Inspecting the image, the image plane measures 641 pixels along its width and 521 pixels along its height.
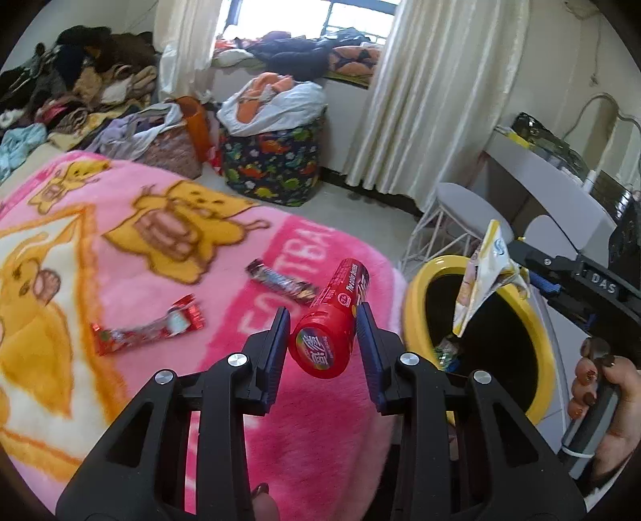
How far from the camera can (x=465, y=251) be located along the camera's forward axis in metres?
0.71

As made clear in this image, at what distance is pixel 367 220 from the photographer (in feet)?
4.36

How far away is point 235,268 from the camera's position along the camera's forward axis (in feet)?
0.86

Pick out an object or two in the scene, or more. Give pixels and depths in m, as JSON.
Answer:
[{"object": "printed cap", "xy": [334, 322], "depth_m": 0.105}, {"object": "bag", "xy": [483, 276], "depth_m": 0.130}, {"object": "dark striped bar wrapper", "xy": [280, 280], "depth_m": 0.249}, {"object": "flat red candy wrapper", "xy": [148, 327], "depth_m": 0.163}]

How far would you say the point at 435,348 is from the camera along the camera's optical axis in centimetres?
38.9

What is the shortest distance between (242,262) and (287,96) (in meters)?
0.89

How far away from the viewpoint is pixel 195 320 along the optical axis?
19.2 centimetres

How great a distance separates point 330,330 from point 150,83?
1.83m

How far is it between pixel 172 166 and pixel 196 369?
49.05 inches

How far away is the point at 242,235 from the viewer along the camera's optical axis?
0.29 metres

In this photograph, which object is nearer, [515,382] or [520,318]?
[515,382]

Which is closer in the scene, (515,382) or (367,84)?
(515,382)

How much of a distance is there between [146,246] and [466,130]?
129.7cm

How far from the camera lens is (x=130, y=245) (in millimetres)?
224

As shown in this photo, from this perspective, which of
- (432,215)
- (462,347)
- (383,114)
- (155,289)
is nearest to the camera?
(155,289)

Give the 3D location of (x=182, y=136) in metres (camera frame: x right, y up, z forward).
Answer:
(-0.748, 0.637, 1.069)

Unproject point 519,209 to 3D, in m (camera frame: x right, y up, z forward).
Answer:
(1.232, 0.279, 1.142)

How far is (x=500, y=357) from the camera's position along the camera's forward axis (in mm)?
316
